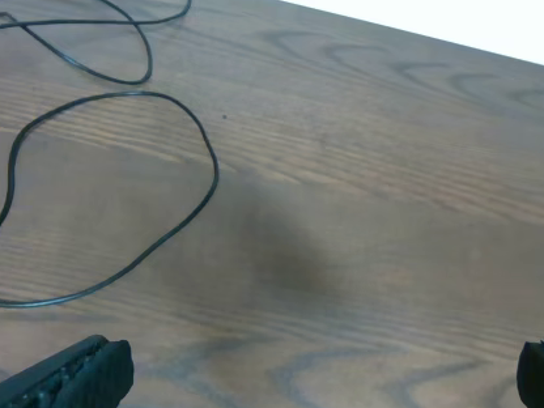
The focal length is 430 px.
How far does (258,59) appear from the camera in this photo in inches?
23.71

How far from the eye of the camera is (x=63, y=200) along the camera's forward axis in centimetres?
45.2

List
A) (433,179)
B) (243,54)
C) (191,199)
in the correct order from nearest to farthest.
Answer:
1. (191,199)
2. (433,179)
3. (243,54)

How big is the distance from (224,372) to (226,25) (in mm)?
479

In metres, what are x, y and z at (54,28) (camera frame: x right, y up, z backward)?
(-0.274, 0.224, -0.583)

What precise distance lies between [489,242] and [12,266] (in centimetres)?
49.7

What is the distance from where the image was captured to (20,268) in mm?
411

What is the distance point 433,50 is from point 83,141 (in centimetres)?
53.3

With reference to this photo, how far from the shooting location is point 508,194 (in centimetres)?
52.4

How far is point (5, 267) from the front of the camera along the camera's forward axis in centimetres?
41.0

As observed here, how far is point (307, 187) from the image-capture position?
19.45 inches

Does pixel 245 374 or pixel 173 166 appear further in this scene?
pixel 173 166

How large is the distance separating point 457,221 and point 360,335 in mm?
194

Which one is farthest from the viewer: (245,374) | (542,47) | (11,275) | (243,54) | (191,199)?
(542,47)

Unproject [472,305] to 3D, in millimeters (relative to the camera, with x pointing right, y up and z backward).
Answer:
(218, -110, -434)

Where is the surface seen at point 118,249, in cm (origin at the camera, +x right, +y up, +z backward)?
(-14.5, -4.4, -43.0)

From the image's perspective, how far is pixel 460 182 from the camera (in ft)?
1.722

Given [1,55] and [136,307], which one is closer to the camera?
[136,307]

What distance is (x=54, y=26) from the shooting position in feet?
1.919

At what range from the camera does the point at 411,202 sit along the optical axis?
49.9 centimetres

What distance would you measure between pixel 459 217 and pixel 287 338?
0.259 m

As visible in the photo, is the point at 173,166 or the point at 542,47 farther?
the point at 542,47

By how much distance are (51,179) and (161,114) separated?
0.456 feet
